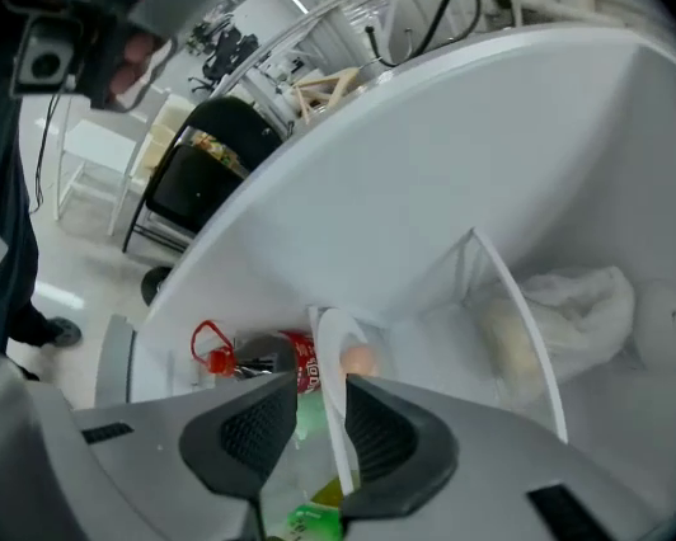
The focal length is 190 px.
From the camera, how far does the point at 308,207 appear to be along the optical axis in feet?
0.393

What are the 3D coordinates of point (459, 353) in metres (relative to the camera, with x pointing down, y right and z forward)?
(0.169, 0.255, 0.344)

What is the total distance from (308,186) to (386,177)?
0.048 meters

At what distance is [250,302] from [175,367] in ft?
0.907

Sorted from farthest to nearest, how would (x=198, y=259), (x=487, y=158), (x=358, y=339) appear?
(x=358, y=339)
(x=198, y=259)
(x=487, y=158)

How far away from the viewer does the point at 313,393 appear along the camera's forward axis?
0.305m

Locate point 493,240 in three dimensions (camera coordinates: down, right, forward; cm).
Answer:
(-3.7, 18.4, 19.4)

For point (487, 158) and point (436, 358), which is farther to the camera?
point (436, 358)

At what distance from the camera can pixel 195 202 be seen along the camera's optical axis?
0.778 meters

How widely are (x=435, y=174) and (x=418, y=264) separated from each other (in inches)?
4.40

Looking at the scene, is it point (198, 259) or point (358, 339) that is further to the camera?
point (358, 339)

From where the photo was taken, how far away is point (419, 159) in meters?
0.104

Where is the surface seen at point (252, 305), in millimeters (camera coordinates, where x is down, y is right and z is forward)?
(39, -98, 205)

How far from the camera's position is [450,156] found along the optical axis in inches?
4.09

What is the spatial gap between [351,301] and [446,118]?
0.699ft

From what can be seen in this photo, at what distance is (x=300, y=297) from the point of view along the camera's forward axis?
0.214m

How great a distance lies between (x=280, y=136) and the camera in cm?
71.5

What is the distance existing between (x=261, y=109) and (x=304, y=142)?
0.818m

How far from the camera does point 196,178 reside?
27.49 inches

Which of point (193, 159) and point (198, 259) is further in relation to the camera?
point (193, 159)

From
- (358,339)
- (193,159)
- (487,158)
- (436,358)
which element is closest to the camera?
(487,158)

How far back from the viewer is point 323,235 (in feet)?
0.469

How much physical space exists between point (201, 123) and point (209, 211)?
434 millimetres
